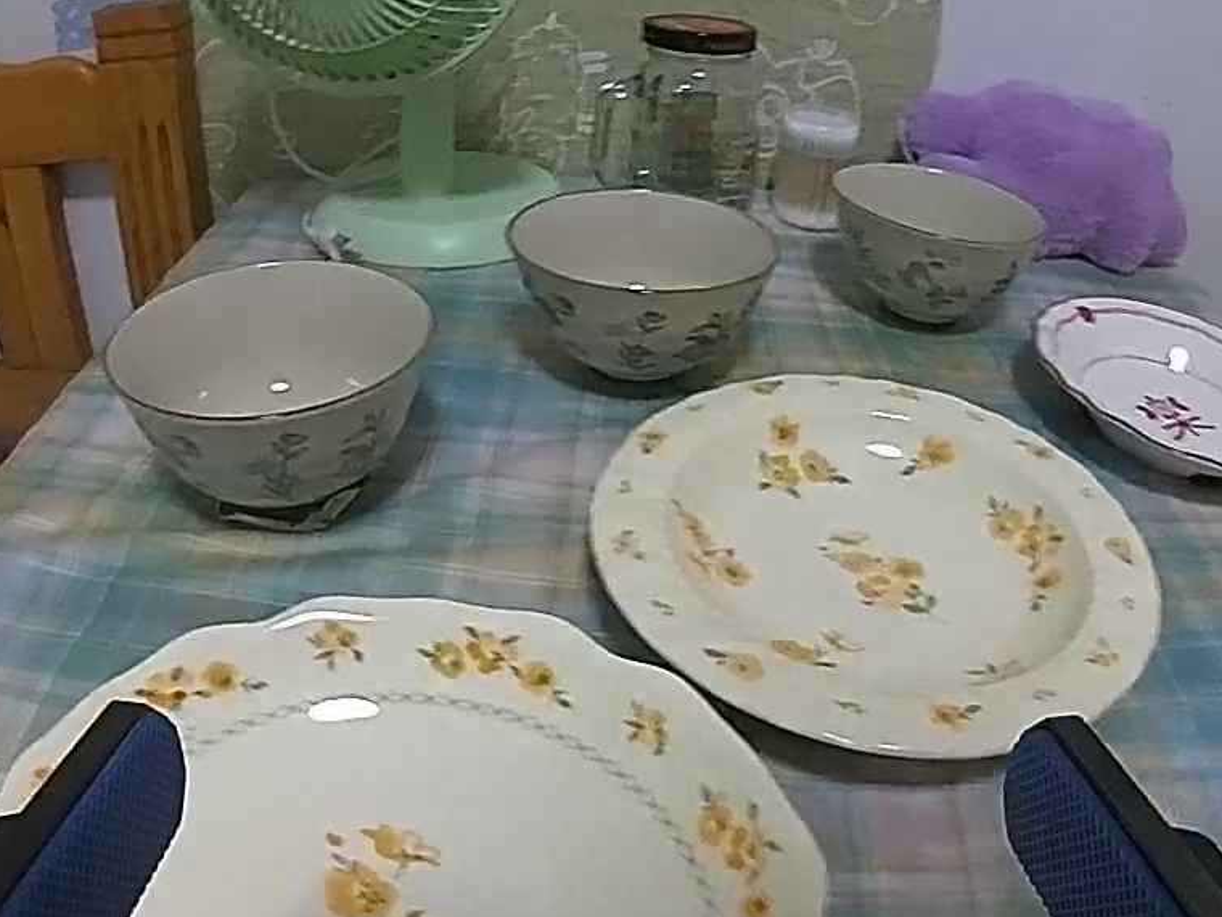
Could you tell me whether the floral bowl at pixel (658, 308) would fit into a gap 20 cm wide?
yes
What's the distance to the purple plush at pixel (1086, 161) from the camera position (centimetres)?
61.8 cm
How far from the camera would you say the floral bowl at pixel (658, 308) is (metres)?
0.410 m
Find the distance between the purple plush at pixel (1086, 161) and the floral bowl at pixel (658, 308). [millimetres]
406 mm
